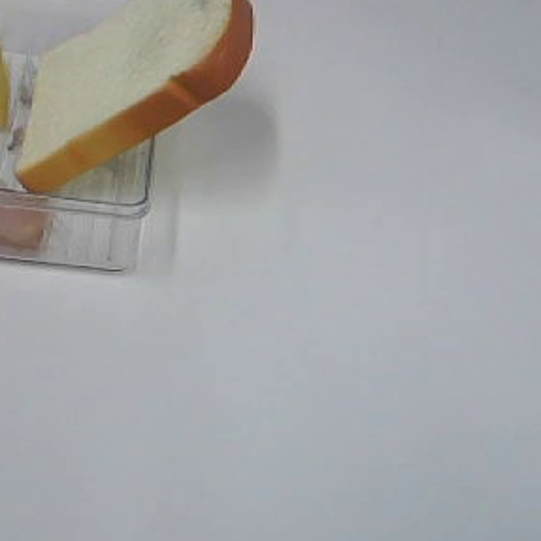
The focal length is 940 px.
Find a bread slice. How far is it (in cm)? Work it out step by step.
Position in the image: (172, 49)
Endpoints: (23, 139), (250, 4)
Apparent size = √((250 - 23)² + (139 - 4)²) = 264 px
True size ≈ 13.1 cm
Depth = focal length × true size / apparent size = 940 × 13.1 / 264 = 46.6 cm
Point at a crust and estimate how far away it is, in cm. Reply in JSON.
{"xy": [193, 87], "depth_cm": 42.9}
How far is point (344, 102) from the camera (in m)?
0.56
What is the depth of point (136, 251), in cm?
45.0
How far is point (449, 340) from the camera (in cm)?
44.9
